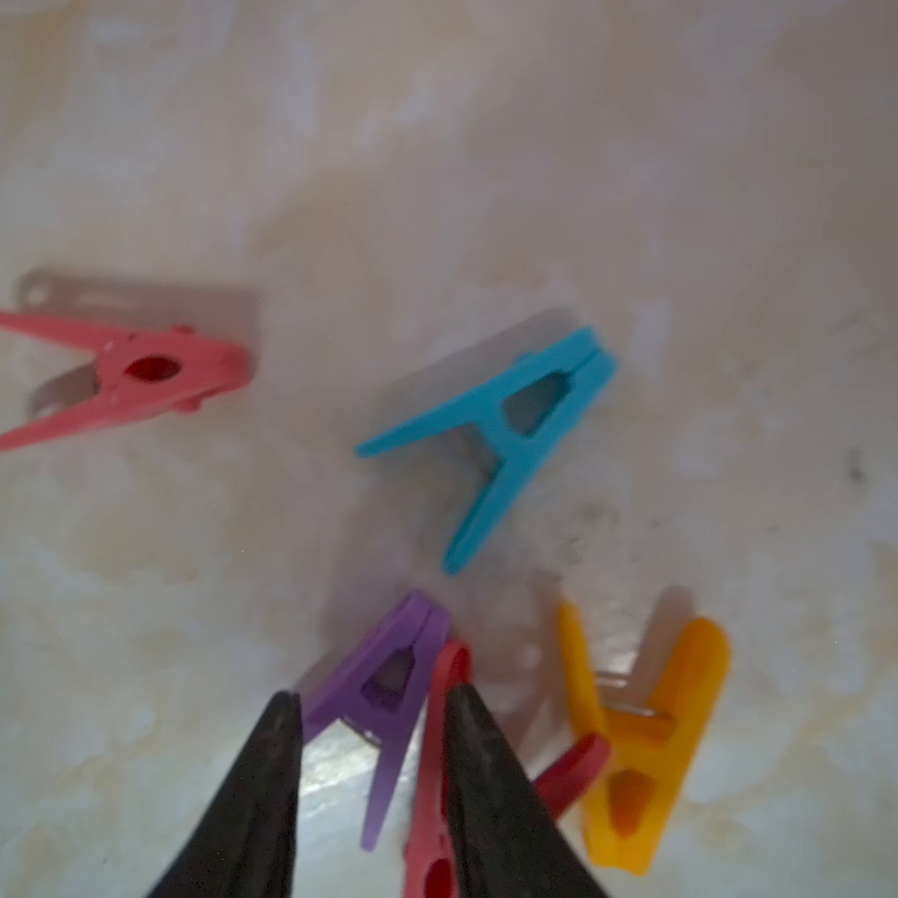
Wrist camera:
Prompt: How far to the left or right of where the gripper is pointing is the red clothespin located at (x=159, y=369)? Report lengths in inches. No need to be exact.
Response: 2 inches to the left

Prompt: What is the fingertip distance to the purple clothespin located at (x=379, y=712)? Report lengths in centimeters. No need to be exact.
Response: 1 centimeter

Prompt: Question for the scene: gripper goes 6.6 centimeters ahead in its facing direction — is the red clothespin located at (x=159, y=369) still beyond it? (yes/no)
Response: No

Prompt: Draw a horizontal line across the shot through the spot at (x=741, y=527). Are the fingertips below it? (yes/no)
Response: Yes

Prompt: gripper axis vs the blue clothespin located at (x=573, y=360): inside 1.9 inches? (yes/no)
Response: No

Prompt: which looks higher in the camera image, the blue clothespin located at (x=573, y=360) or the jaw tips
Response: The blue clothespin located at (x=573, y=360)

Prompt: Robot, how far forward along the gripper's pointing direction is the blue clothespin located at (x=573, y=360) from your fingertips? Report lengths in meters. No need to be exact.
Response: 0.03 meters

